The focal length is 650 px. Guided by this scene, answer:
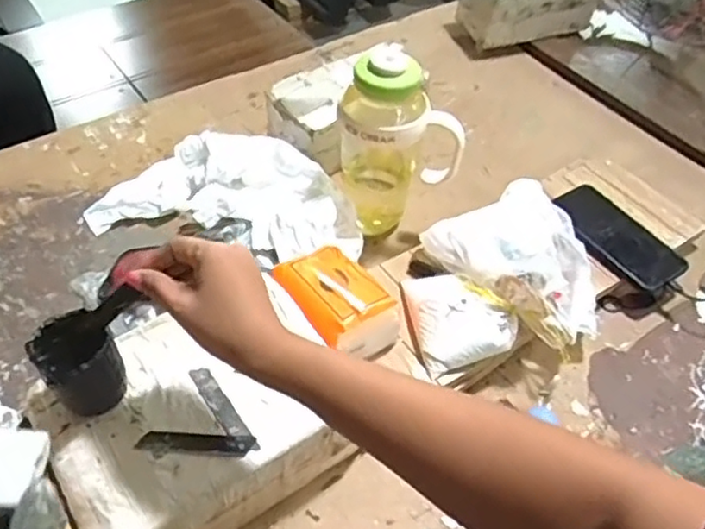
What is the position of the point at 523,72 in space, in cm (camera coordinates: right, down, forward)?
(30.2, -34.1, 117.6)

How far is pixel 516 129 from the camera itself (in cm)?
103.1

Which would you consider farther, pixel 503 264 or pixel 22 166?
pixel 22 166

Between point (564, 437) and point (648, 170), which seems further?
point (648, 170)

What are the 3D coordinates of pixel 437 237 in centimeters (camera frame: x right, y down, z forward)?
(9.8, -3.1, 76.3)

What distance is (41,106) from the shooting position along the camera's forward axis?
101.5cm

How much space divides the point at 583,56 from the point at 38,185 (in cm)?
93.9

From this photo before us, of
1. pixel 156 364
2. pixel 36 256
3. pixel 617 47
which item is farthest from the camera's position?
pixel 617 47

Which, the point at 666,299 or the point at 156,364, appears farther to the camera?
the point at 666,299

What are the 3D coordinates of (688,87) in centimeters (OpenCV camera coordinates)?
(57.6, -30.4, 115.3)

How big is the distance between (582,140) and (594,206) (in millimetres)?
203

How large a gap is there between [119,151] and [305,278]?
429 millimetres

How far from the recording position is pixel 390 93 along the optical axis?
73.8 centimetres

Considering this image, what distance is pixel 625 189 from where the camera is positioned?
92.1 centimetres

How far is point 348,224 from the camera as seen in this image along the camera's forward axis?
81.6cm

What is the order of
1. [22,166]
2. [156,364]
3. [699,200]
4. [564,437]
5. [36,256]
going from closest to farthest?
[564,437] → [156,364] → [36,256] → [22,166] → [699,200]

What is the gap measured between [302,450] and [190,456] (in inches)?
3.87

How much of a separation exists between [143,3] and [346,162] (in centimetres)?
185.7

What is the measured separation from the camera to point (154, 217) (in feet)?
2.80

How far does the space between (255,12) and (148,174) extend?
1.26 meters

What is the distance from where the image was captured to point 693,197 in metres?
1.05

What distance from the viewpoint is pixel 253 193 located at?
804 mm

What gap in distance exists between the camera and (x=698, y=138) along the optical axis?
1.05m
